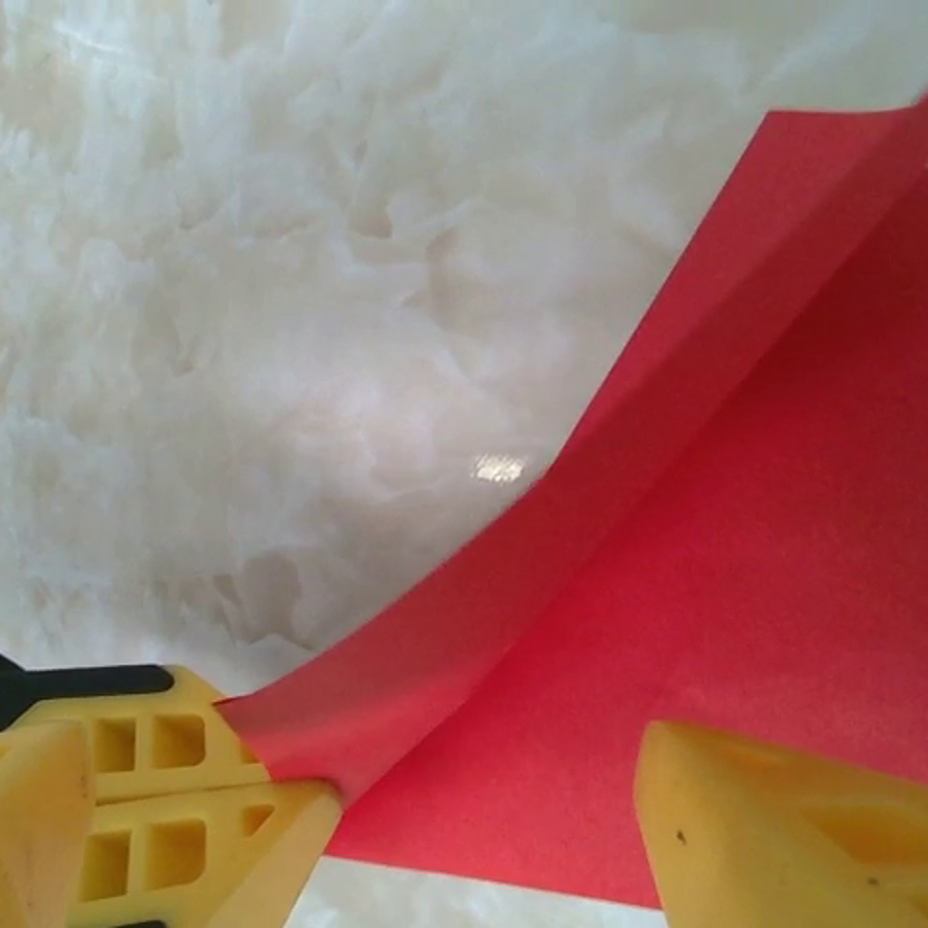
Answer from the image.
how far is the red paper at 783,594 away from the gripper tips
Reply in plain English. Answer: My estimate: 74 mm.
